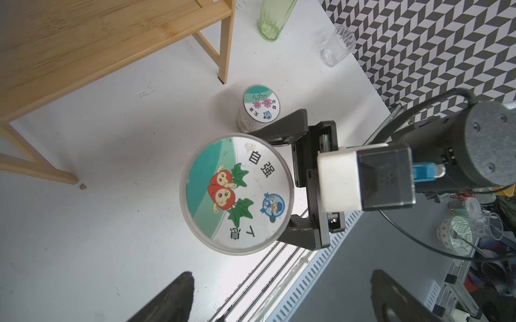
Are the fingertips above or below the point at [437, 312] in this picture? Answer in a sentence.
The fingertips appear above the point at [437, 312] in the picture.

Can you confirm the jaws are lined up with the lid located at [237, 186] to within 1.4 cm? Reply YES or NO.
NO

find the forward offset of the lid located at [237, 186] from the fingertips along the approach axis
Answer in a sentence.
The along-axis distance from the fingertips to the lid located at [237, 186] works out to 60 mm.

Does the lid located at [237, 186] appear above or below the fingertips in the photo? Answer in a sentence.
In the photo, the lid located at [237, 186] is above the fingertips.

